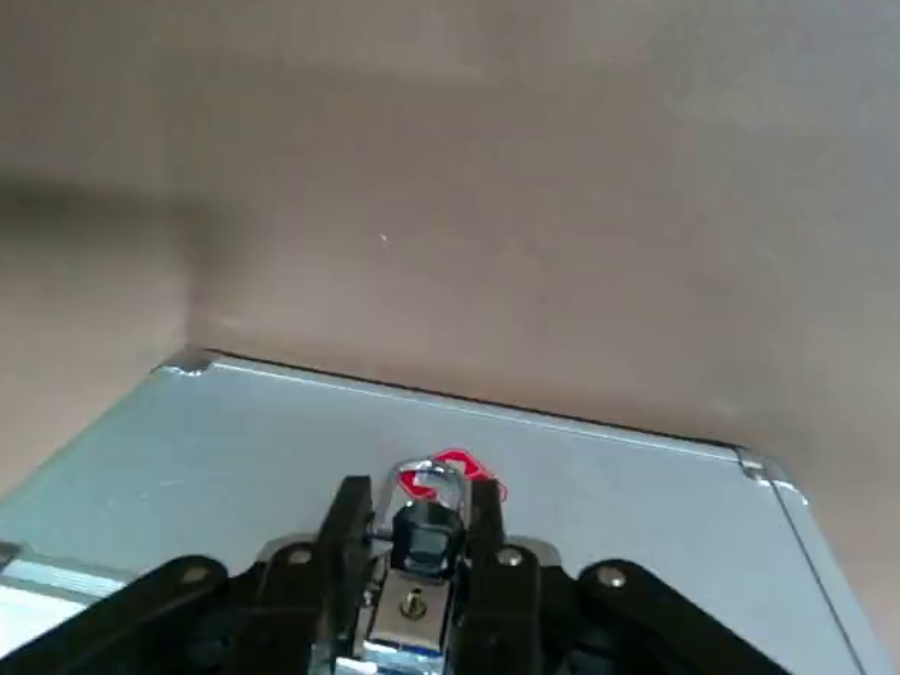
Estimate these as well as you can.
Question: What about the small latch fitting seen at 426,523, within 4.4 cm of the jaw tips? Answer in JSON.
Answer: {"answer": true}

